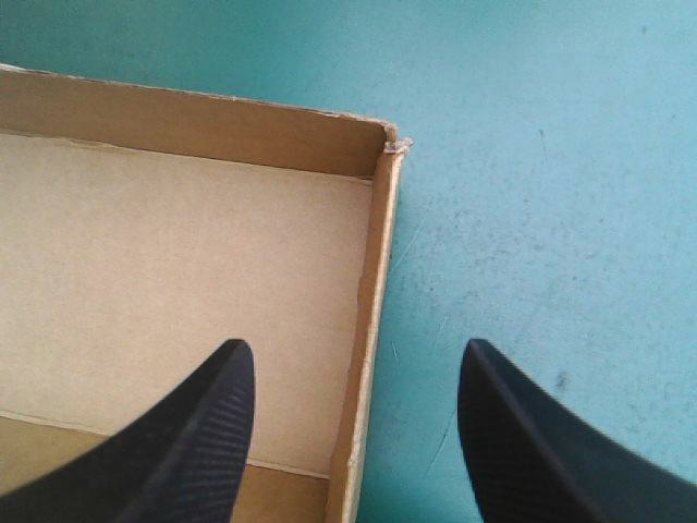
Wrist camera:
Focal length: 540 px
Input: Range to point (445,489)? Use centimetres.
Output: About 30.3 cm
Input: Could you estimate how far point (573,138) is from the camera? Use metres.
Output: About 0.319 m
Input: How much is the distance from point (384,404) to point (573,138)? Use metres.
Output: About 0.191 m
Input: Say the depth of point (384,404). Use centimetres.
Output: About 31.2 cm
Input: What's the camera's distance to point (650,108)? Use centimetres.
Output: About 31.8 cm
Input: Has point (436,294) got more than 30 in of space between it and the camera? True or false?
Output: False
